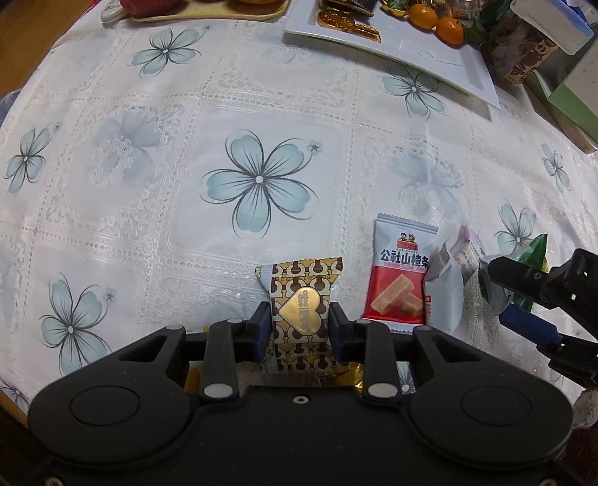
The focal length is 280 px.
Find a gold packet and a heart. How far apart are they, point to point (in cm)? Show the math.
Gold packet: at (298, 286), depth ≈ 15.1 cm
Heart: at (298, 311), depth ≈ 14.6 cm
Difference across the image ≈ 1.3 cm
Depth difference = 15.1 − 14.6 = 0.5 cm
Straight-line distance = √(difference across the image² + depth difference²) = √(1.3² + 0.5²) = 1.4 cm
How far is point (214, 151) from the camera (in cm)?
19.2
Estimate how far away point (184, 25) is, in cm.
21.3
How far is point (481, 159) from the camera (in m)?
0.23
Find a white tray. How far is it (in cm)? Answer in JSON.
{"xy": [462, 68], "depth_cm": 25.4}
